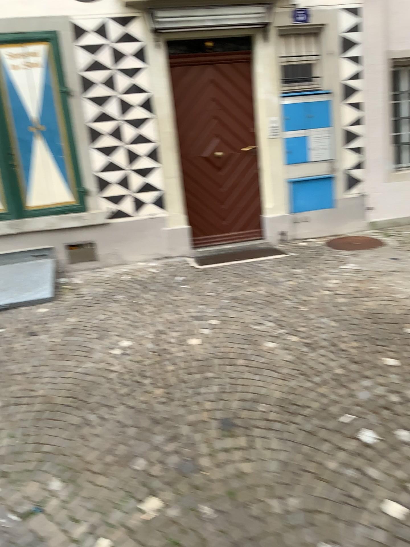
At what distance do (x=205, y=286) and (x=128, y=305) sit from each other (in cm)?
76

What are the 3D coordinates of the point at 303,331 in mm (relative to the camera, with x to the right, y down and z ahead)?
(706, 429, 3311)

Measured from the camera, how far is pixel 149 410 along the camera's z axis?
261 cm

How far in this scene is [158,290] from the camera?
4.51 meters

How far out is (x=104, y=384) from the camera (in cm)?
293

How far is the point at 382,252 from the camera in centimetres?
493

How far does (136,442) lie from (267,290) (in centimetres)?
214

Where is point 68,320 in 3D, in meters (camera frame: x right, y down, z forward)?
(-1.22, 0.43, 4.05)

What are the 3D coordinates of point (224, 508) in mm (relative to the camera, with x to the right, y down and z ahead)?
(76, 976, 1886)

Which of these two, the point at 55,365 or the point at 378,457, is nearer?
the point at 378,457

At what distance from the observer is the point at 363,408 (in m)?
2.41

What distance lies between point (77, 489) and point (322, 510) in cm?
109

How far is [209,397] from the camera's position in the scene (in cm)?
266

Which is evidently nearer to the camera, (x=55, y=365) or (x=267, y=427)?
(x=267, y=427)

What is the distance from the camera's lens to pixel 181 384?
2820 mm

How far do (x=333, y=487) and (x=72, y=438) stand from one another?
4.44 feet

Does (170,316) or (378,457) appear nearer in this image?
(378,457)

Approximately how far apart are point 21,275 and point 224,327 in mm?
2538

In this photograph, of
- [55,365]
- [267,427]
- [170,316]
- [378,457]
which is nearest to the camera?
[378,457]

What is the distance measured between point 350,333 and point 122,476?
1.84 metres

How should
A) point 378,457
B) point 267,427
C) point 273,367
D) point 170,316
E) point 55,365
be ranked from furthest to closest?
point 170,316 → point 55,365 → point 273,367 → point 267,427 → point 378,457

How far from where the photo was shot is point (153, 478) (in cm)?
210

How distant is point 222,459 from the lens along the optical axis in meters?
2.17
